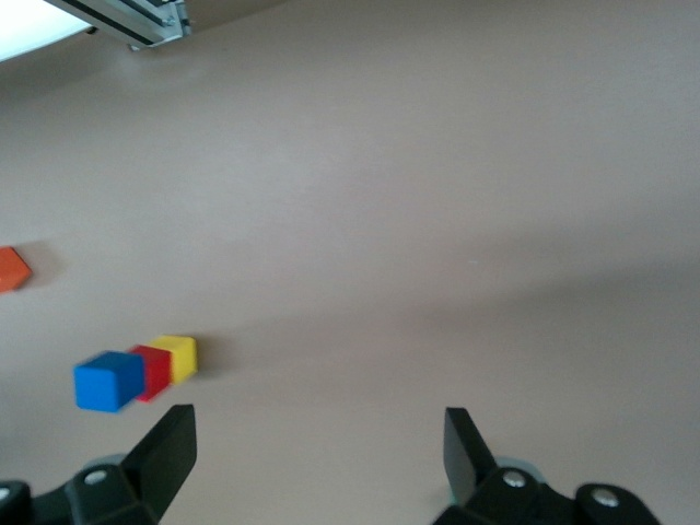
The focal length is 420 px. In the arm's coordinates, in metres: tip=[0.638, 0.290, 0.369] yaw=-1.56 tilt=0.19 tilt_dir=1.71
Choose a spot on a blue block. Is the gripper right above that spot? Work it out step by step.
Blue block: pixel (107, 380)
Going straight down, the gripper lands at: (397, 270)
Offset right in the image ≈ -0.294 m
Offset up in the image ≈ -0.101 m
Image right, in the arm's axes = (cos(yaw), sin(yaw)) = (cos(-1.56), sin(-1.56)) = (0.011, -1.000)
Image up, in the arm's axes = (-sin(yaw), cos(yaw)) = (1.000, 0.011)
Move = offset right × image right + offset up × image up = -0.294 × (0.011, -1.000) + (-0.101) × (1.000, 0.011) = (-0.104, 0.293) m
Target = tip + move = (0.638, 0.290) + (-0.104, 0.293) = (0.534, 0.583) m
Distance to move = √((-0.104)² + 0.293²) = 0.311 m
Lined up (within 0.02 m)? 0.311 ≥ 0.02, so no
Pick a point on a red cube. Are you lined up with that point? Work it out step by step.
Red cube: pixel (156, 360)
Going straight down, the gripper lands at: (397, 270)
Offset right in the image ≈ -0.283 m
Offset up in the image ≈ -0.104 m
Image right, in the arm's axes = (cos(yaw), sin(yaw)) = (cos(-1.56), sin(-1.56)) = (0.011, -1.000)
Image up, in the arm's axes = (-sin(yaw), cos(yaw)) = (1.000, 0.011)
Move = offset right × image right + offset up × image up = -0.283 × (0.011, -1.000) + (-0.104) × (1.000, 0.011) = (-0.107, 0.282) m
Target = tip + move = (0.638, 0.290) + (-0.107, 0.282) = (0.531, 0.572) m
Distance to move = √((-0.107)² + 0.282²) = 0.302 m
Lined up (within 0.02 m)? 0.302 ≥ 0.02, so no
